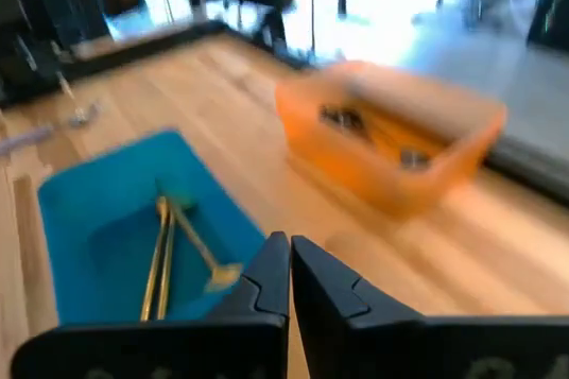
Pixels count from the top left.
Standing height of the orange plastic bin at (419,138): 6.5 centimetres
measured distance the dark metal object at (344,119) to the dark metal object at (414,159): 10.0 centimetres
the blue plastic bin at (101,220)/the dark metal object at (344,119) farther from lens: the dark metal object
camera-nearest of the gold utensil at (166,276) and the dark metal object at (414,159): the gold utensil
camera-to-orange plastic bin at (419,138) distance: 37.2 centimetres
